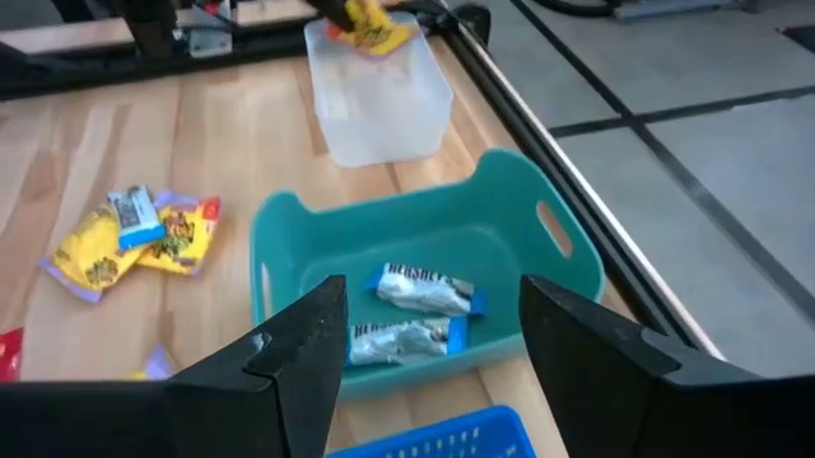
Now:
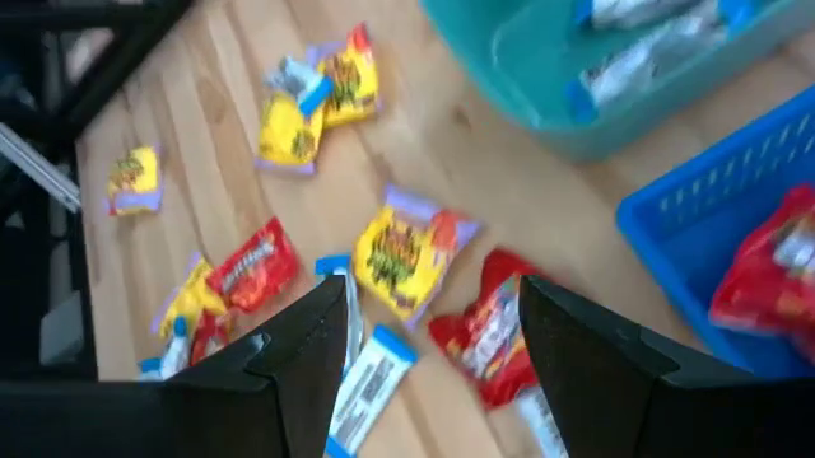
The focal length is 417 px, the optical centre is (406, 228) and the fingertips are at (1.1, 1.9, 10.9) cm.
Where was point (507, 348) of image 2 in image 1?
out of view
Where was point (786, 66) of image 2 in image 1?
[475, 386]
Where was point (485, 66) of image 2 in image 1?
[290, 288]
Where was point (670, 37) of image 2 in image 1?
[413, 332]
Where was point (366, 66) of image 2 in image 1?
[202, 233]
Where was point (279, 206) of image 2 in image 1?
[35, 319]
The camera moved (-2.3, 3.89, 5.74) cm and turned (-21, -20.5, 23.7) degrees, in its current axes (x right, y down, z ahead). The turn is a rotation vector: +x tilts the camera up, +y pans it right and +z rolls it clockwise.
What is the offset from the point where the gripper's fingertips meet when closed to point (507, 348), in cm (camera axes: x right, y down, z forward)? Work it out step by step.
Same point in image 1: out of view, so can't triangulate
Estimated depth ≈ 21.5 cm
Right of the camera = (x − centre x) × depth / focal length = (507 − 406) × 21.5 / 417 = 5.2 cm
Down from the camera = (y − centre y) × depth / focal length = (348 − 228) × 21.5 / 417 = 6.2 cm
Offset = (right, down, depth) − fingertips = (5.2, 6.2, 21.5) − (1.1, 1.9, 10.9) = (4.1, 4.3, 10.6) cm
Between the fingers? no
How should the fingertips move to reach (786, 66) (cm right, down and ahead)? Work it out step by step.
Same point in image 1: (475, 386)
Lens distortion: small
Corrected for the turn = (475, 386) rotated by (21, 20.5, -23.7) degrees = (668, 163)
Shift in x = 668 − 786 = -118 px
Pixels from centre = 668 − 406 = 262 px
Depth = (focal length × move right − pixels from centre × move ahead) / shift = (417 × (-2.3) − 262 × 5.74) / (-118) = (-959.1 − 1503.88) / (-118) = -2462.98 / (-118) = 20.9 cm
Right of the camera ≈ 19.3 cm
Down from the camera ≈ -8.2 cm
Offset = (right, down, depth) − fingertips = (19.3, -8.2, 20.9) − (1.1, 1.9, 10.9) = (18.2, -10.1, 10.0) cm
Between the fingers? no
